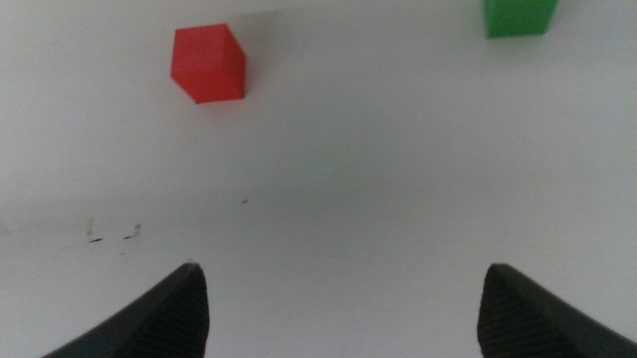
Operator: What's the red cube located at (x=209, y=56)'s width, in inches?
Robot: around 2.8 in
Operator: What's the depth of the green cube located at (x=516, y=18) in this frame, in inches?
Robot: around 14.9 in
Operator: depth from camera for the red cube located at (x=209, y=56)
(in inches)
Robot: around 15.5 in
